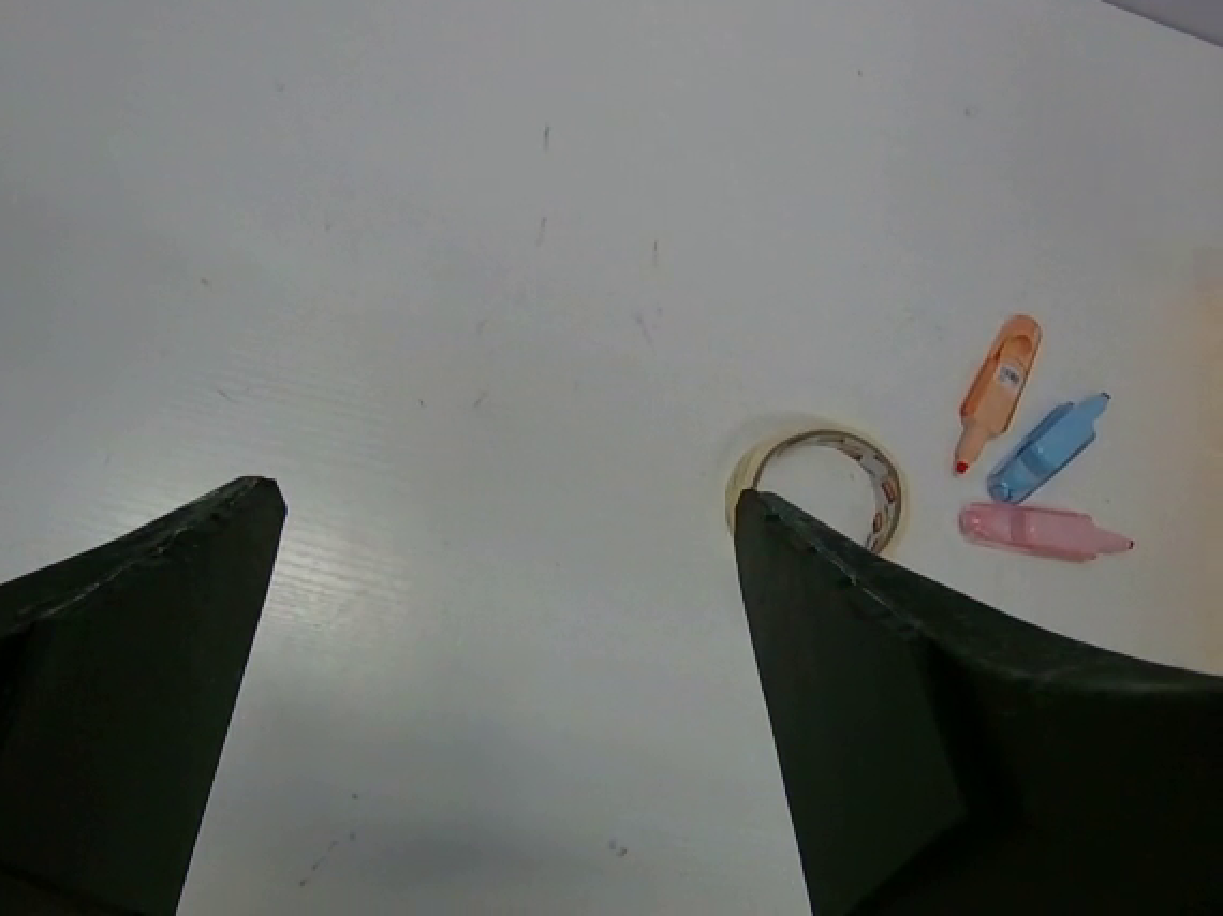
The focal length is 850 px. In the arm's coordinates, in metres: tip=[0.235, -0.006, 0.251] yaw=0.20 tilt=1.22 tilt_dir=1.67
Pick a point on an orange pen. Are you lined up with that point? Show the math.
Orange pen: at (992, 400)
Going straight down, the gripper lands at: (380, 616)
Offset right in the picture ~ 0.337 m
Offset up in the picture ~ 0.128 m
Picture right, in the arm's axes = (cos(yaw), sin(yaw)) = (cos(0.20), sin(0.20)) = (0.980, 0.199)
Picture up, in the arm's axes = (-sin(yaw), cos(yaw)) = (-0.199, 0.980)
Move = offset right * picture right + offset up * picture up = 0.337 * (0.980, 0.199) + 0.128 * (-0.199, 0.980) = (0.305, 0.193) m
Target = tip + move = (0.235, -0.006) + (0.305, 0.193) = (0.540, 0.187) m
Distance to move = sqrt(0.305**2 + 0.193**2) = 0.361 m
Lined up (within 0.02 m)? 0.361 >= 0.02, so no
